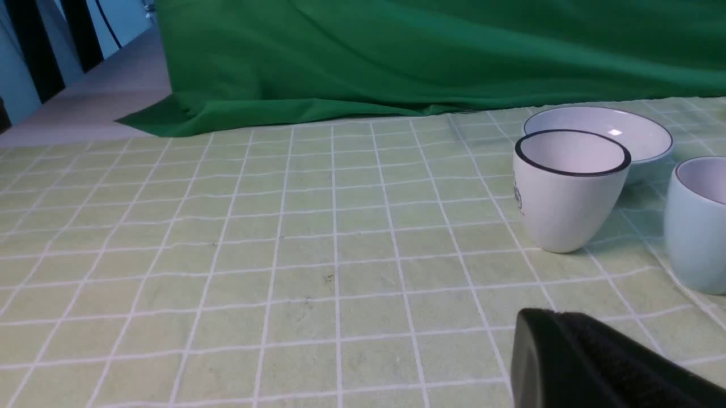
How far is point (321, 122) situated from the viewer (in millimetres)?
629

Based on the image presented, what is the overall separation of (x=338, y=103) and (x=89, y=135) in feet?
1.002

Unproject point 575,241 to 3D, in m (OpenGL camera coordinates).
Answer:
(0.154, -0.023, -0.375)

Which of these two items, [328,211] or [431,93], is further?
[431,93]

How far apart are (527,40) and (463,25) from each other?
3.16 inches

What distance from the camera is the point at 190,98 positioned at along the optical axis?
62.8 centimetres

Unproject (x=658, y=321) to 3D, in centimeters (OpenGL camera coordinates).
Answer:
(18.4, -7.0, -32.4)

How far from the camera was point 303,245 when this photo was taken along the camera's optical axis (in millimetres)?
413

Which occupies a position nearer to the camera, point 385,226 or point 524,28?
point 385,226

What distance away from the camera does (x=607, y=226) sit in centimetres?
41.3

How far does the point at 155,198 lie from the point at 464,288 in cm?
30.6

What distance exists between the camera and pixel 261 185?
501 millimetres

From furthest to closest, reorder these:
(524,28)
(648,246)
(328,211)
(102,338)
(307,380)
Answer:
(524,28)
(328,211)
(648,246)
(102,338)
(307,380)

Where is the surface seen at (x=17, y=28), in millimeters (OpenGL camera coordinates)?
(-691, 363, -1019)

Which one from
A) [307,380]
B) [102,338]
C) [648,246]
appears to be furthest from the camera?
[648,246]

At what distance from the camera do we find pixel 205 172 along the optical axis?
0.530 m

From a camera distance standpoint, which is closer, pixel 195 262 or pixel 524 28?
pixel 195 262

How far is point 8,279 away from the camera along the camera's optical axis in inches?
15.55

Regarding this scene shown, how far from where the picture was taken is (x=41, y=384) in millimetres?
306

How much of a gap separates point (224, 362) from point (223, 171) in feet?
0.850

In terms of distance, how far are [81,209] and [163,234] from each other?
0.103 m

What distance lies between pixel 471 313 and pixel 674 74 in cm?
48.7

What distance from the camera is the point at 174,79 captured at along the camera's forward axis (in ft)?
2.036
